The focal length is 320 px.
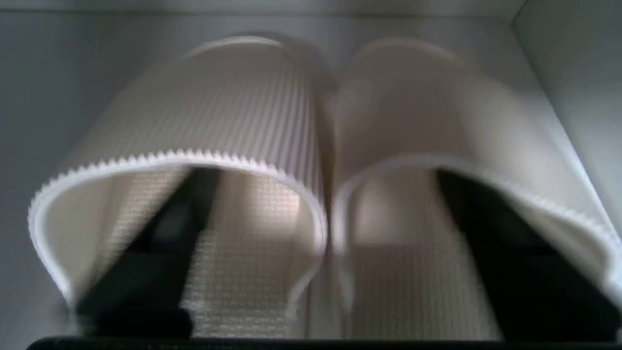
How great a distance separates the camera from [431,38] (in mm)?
205

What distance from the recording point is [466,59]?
0.199m

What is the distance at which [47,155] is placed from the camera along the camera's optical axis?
0.167m

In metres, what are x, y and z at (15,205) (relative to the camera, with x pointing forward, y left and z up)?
(0.153, 0.145, -0.016)

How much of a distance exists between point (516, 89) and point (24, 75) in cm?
29.3

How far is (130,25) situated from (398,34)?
0.176 meters

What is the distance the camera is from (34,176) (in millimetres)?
162

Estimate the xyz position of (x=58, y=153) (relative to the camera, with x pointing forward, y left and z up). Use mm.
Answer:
(168, 136, 10)

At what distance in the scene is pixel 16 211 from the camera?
0.498ft

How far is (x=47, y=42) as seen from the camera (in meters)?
0.197

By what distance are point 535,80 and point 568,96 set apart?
3.0 centimetres

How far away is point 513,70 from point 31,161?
279mm

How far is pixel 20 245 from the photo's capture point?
144 millimetres

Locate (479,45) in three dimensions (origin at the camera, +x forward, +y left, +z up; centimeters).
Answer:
(20.1, -10.9, 8.2)

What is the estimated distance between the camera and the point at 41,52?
0.637ft

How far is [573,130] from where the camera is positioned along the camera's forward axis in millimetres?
157
